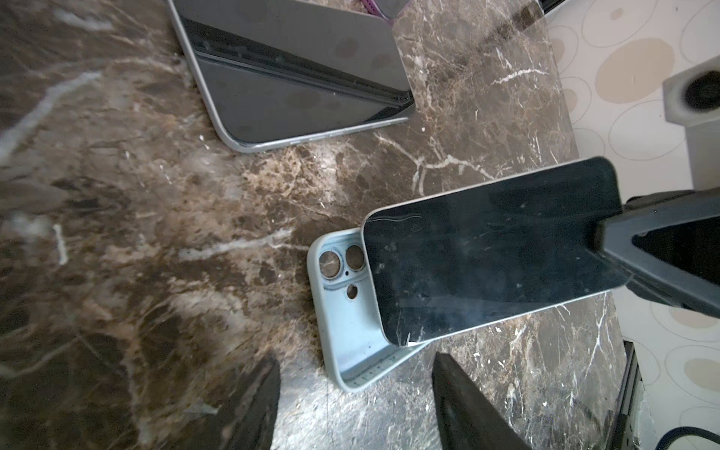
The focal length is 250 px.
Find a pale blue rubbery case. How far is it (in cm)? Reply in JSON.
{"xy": [342, 323], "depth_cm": 13.5}
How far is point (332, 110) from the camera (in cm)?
14.7
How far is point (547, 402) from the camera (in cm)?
26.8
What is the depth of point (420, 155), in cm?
20.1
